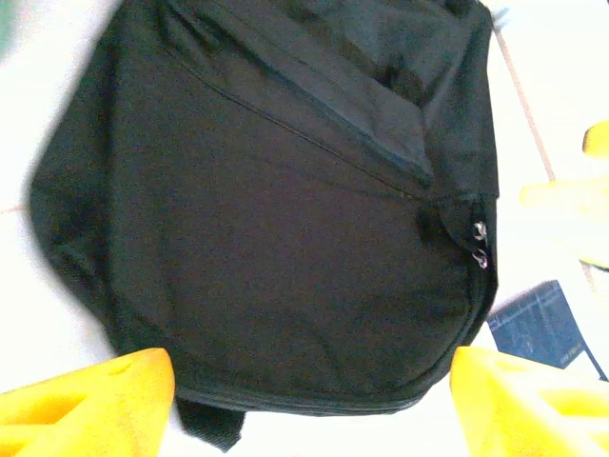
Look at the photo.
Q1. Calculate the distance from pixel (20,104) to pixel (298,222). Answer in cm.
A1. It's about 16.0 centimeters.

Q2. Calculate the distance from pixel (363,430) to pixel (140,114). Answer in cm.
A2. It's about 24.0 centimeters.

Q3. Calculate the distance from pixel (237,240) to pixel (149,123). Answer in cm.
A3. It's about 7.5 centimeters.

